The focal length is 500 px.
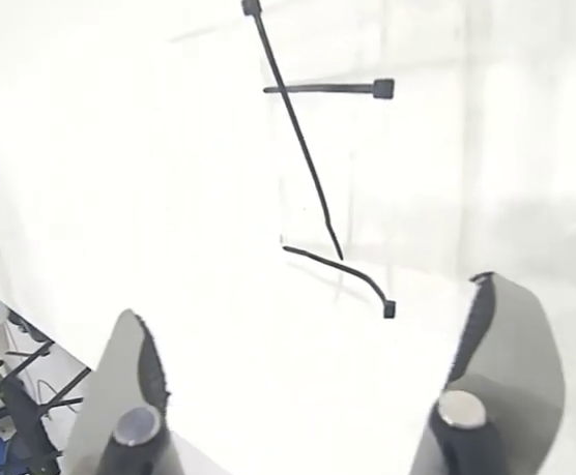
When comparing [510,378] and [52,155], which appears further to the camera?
[52,155]

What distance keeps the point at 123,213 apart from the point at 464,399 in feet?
0.96

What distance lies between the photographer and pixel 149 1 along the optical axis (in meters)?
0.25

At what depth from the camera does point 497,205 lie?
0.15 metres

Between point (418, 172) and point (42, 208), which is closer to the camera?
point (418, 172)

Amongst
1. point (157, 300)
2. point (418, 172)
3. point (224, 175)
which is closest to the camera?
point (418, 172)

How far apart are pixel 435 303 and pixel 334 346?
61 millimetres

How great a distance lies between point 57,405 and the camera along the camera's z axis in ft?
8.64

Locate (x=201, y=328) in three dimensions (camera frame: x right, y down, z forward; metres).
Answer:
(-0.052, 0.060, 0.297)

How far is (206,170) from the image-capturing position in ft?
0.84

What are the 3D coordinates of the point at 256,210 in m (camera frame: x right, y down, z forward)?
(-0.013, -0.011, 0.235)

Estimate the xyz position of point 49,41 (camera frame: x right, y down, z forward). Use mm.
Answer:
(-156, -125, 341)

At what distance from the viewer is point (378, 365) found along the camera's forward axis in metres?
0.20

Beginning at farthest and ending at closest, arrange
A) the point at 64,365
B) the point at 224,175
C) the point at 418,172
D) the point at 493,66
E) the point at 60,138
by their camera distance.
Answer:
1. the point at 64,365
2. the point at 60,138
3. the point at 224,175
4. the point at 418,172
5. the point at 493,66

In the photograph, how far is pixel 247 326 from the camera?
26.4 centimetres

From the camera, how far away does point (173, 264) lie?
0.995 ft

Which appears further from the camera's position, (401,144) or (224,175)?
(224,175)

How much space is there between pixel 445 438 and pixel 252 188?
0.17m

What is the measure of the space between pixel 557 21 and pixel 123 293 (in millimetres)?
322

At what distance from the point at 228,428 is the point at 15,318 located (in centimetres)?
191.8

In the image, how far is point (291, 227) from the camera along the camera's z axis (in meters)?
0.22

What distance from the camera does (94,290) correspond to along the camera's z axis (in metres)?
0.41

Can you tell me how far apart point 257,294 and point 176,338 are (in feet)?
0.35
